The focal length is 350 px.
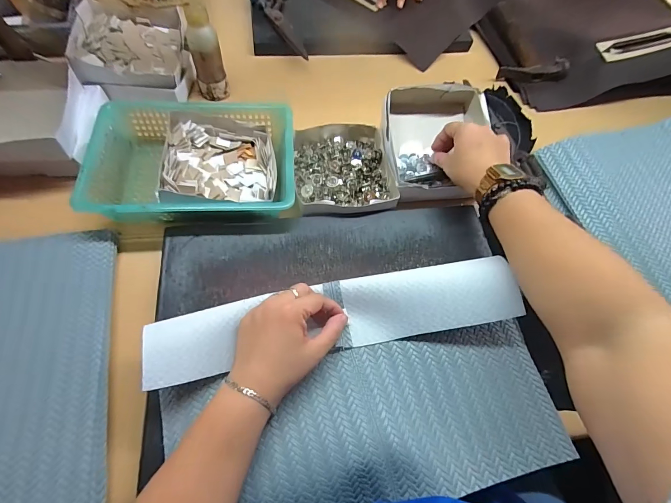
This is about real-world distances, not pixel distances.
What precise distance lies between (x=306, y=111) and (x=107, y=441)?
0.56 metres

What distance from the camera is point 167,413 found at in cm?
33.1

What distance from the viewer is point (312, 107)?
63.6 cm

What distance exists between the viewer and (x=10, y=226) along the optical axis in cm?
47.5

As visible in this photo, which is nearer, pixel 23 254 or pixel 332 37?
pixel 23 254

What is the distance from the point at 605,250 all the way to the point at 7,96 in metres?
0.74

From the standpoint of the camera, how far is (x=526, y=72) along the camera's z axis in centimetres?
60.9

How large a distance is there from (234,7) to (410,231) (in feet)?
1.66

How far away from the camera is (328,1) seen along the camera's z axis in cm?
65.2

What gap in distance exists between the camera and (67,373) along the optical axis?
34.4 cm

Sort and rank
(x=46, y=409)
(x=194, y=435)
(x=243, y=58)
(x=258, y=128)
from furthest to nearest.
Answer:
(x=243, y=58) > (x=258, y=128) > (x=46, y=409) > (x=194, y=435)

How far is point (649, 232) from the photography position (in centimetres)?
44.9

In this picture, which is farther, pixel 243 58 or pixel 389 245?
pixel 243 58

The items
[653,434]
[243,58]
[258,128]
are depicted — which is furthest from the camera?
[243,58]

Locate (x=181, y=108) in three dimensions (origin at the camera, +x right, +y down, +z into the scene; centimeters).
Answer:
(-20.3, -18.8, 45.6)

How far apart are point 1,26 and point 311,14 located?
1.475ft

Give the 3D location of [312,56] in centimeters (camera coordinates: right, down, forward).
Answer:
(-4.1, -34.1, 60.5)

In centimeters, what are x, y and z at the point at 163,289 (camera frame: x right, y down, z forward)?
(-19.3, 4.3, 38.7)

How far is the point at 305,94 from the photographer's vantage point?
627 mm

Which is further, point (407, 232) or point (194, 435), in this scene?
point (407, 232)

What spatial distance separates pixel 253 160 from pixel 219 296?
7.72 inches

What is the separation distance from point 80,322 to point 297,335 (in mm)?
241

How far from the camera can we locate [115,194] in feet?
1.43
